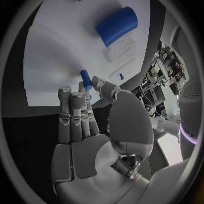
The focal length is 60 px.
In this image, the depth of point column 73, row 84 is roughly 158 mm.
Checking point column 64, row 108 against the small blue peg at column 86, row 79, the farther from the camera turns out to be the small blue peg at column 86, row 79.
Of the two, point column 64, row 120 and point column 127, row 83, the farther is point column 127, row 83.
The depth of point column 51, row 75 is 93 mm.
